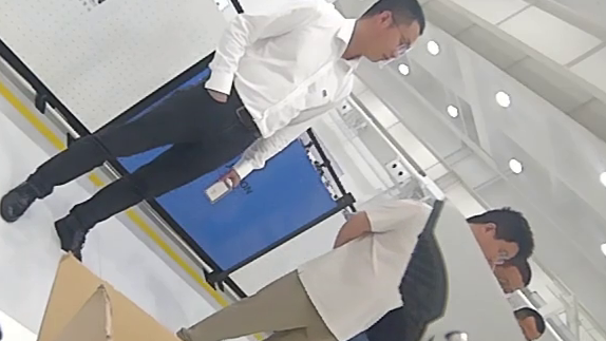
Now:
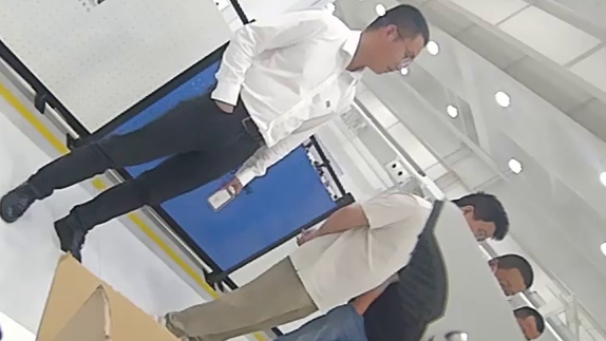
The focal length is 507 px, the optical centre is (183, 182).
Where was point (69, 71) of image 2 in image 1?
[69, 70]
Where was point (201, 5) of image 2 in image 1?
[201, 4]
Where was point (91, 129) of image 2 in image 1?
[91, 128]
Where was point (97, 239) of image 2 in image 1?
[97, 237]
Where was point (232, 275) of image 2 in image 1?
[233, 274]
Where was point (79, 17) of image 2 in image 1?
[80, 16]
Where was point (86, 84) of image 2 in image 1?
[86, 84]
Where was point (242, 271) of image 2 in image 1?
[242, 271]
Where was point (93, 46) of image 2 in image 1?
[93, 46]
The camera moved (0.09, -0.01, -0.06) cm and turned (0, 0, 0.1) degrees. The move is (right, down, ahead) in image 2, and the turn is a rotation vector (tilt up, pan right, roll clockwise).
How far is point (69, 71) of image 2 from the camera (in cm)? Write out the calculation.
Same point in image 1: (69, 70)
Lens distortion: small
With the camera's turn undone = (69, 70) rotated by (0, 0, -0.1) degrees = (69, 70)
Parallax in y = 70 − 71 = -1 px, too small to triangulate
Estimated depth ≈ 261.7 cm
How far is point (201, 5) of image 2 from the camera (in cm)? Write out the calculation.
Same point in image 1: (201, 4)
Lens distortion: small
With the camera's turn undone = (201, 4) rotated by (0, 0, -0.1) degrees = (201, 4)
Parallax in y = 4 − 5 = -1 px, too small to triangulate
Estimated depth ≈ 252.0 cm
